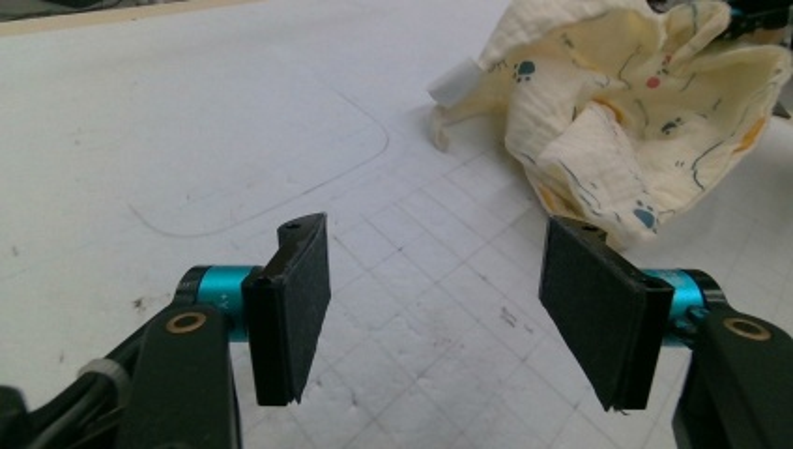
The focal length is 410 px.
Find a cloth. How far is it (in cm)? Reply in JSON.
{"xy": [618, 103], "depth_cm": 25.0}
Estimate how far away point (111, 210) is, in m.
0.18
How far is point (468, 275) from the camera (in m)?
0.19
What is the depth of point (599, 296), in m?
0.08
